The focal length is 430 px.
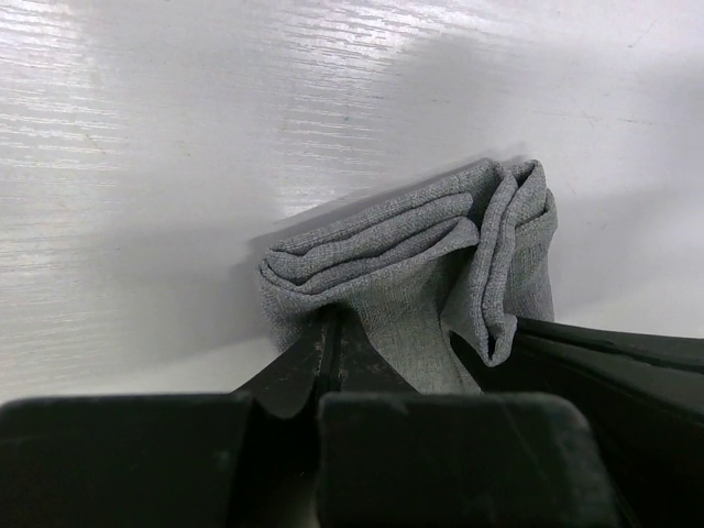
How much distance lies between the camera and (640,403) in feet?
0.343

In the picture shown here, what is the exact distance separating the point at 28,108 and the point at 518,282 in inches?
6.12

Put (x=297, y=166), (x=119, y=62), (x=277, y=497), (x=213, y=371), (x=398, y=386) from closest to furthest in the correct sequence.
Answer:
(x=277, y=497) → (x=398, y=386) → (x=119, y=62) → (x=297, y=166) → (x=213, y=371)

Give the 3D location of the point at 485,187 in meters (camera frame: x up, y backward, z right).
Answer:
(0.028, -0.148, 0.045)

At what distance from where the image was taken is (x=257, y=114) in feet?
0.387

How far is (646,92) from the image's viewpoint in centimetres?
16.2

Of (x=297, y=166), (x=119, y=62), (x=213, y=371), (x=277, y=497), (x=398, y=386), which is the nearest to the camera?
(x=277, y=497)

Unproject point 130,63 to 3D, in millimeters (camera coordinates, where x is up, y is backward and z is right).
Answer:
(50, -103, -54)

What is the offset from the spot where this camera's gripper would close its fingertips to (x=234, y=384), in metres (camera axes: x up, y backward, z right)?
(-0.025, -0.004, -0.037)

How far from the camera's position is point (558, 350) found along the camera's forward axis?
126mm

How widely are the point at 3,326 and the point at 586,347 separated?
16.6 centimetres

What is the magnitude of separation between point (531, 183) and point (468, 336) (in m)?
0.056

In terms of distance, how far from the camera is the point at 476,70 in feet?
0.441

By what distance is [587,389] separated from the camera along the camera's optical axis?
0.384 feet

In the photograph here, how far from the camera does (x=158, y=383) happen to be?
0.468ft

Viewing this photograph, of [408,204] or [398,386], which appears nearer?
[398,386]

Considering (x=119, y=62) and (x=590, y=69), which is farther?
(x=590, y=69)

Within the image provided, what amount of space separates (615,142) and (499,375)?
0.340 feet

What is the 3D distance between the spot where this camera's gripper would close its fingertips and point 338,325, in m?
0.025

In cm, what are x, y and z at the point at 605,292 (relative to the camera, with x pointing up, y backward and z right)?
(-1.1, -20.6, 12.1)

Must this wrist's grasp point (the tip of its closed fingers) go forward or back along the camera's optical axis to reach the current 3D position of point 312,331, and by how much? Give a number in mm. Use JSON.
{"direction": "back", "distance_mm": 31}

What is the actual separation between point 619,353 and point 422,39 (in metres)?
0.106

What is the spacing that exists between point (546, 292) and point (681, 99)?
9.4 cm

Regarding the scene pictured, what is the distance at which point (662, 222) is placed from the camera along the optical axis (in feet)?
0.650

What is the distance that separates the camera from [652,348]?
0.118 metres

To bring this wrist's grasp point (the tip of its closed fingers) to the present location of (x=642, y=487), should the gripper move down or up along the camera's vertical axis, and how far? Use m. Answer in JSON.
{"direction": "down", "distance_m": 0.039}
